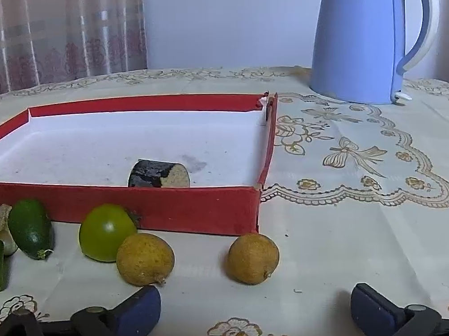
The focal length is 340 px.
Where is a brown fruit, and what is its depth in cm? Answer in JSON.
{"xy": [253, 246], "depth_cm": 16.4}
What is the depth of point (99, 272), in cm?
17.3
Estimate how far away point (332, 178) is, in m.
0.26
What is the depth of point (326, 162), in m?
0.29
